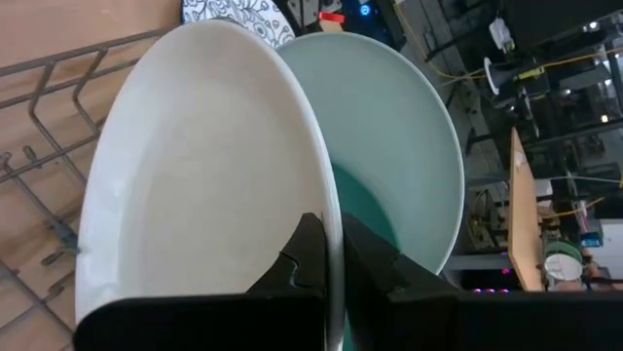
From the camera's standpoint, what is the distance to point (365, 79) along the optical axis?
25.4 centimetres

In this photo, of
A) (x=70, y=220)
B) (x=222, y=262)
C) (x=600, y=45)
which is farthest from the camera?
(x=600, y=45)

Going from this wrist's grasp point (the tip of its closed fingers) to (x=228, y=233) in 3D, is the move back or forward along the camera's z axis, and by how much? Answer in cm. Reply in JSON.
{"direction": "forward", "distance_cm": 4.4}

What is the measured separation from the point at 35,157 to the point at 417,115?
1.047 ft

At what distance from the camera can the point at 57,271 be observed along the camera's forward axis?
0.852ft

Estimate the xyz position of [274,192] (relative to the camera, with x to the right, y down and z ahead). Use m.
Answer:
(-0.015, 0.008, 0.136)

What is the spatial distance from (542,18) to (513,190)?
210.6 cm

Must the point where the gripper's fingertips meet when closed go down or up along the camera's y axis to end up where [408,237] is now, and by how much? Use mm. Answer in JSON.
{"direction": "down", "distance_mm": 31}

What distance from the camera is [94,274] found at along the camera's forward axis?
0.178m

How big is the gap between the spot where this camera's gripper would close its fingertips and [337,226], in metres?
0.022

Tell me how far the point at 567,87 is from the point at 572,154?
0.780m

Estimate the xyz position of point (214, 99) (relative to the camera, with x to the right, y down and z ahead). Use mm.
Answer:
(-47, -36, 156)

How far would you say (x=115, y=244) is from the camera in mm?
185

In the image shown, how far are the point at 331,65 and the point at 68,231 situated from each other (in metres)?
0.267

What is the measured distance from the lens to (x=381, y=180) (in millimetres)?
255

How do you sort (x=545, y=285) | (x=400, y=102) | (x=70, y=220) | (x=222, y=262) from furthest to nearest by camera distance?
(x=545, y=285)
(x=70, y=220)
(x=400, y=102)
(x=222, y=262)

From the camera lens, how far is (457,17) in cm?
412.0

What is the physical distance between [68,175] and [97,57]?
0.424ft

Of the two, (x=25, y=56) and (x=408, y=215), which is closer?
(x=408, y=215)

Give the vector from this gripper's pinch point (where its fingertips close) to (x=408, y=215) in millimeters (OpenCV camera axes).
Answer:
(65, 15, 134)

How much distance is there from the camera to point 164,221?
177 mm

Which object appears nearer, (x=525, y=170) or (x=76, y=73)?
(x=76, y=73)

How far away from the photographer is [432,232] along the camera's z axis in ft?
0.767

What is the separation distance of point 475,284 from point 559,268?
0.685 m

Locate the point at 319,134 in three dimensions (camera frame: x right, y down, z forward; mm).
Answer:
(3, -12, 95)

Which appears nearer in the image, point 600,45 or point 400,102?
point 400,102

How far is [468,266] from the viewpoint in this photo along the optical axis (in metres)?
2.666
